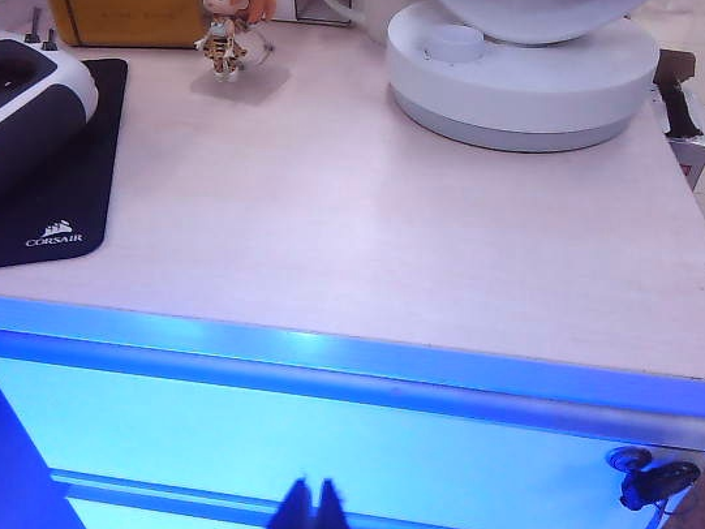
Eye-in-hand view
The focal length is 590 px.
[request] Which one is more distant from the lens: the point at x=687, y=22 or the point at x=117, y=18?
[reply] the point at x=687, y=22
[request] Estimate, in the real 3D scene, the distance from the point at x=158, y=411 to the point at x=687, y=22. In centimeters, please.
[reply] ~324.5cm
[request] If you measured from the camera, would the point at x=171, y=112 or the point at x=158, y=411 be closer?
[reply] the point at x=158, y=411
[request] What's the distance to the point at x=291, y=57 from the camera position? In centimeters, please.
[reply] ~54.3cm
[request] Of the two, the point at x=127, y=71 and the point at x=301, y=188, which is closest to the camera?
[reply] the point at x=301, y=188
